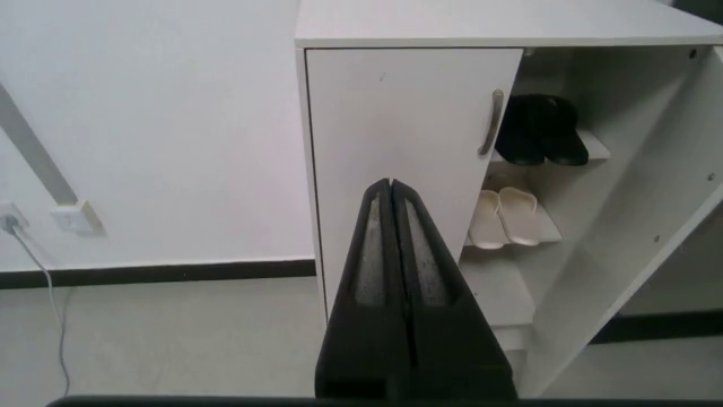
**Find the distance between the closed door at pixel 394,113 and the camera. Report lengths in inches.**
approximately 16.1 inches

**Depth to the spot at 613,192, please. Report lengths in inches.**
approximately 21.9 inches

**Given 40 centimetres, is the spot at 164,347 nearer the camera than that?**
no

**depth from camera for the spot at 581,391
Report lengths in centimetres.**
approximately 81.5 centimetres

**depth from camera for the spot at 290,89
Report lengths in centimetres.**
approximately 64.0 centimetres

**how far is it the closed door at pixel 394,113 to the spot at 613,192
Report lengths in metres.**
approximately 0.386 metres

